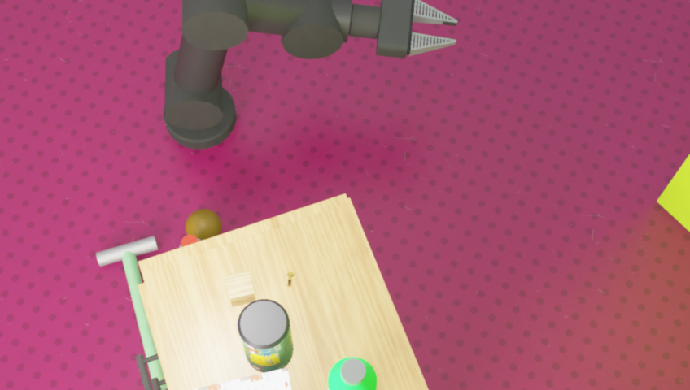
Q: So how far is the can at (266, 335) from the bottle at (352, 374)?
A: The straight-line distance between the can at (266, 335) and the bottle at (352, 374) is 0.13 m.
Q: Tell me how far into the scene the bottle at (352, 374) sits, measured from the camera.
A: The depth of the bottle at (352, 374) is 1.15 m.
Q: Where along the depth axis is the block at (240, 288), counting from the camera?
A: The camera is separated from the block at (240, 288) by 1.32 m.
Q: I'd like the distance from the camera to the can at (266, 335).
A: The image puts the can at (266, 335) at a depth of 1.20 m.
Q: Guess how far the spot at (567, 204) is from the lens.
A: From the viewpoint of this photo, the spot at (567, 204) is 1.86 m away.
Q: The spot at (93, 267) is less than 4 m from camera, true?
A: yes
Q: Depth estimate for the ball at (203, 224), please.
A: Seen from the camera, the ball at (203, 224) lies at a depth of 1.76 m.
